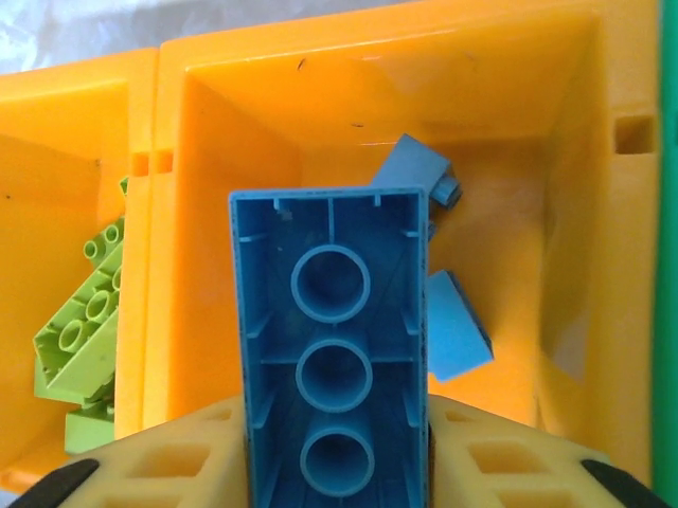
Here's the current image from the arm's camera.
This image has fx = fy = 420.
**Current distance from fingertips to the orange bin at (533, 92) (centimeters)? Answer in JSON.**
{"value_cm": 10.2}

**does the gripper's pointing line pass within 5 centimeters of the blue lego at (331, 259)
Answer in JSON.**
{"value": true}

